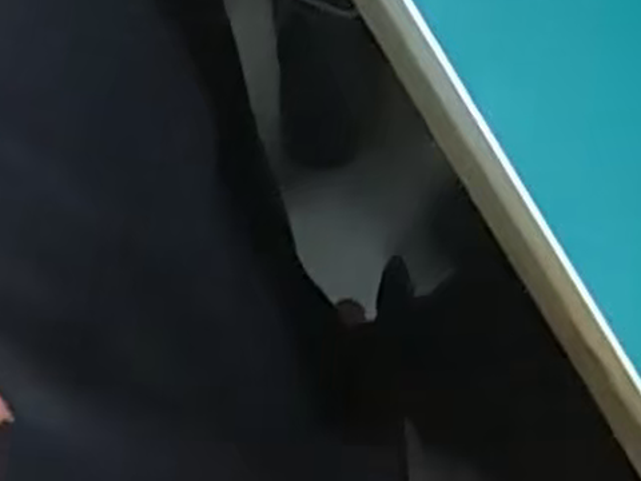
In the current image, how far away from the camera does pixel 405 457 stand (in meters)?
0.430

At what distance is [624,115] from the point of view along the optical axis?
3.016ft

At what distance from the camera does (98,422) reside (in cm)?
40.4

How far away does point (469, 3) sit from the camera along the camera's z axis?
91.2 cm

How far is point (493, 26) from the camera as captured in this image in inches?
36.18

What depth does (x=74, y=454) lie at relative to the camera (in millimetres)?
396

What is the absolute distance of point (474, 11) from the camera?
2.997ft

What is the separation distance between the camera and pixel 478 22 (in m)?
0.918

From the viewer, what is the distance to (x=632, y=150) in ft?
2.982
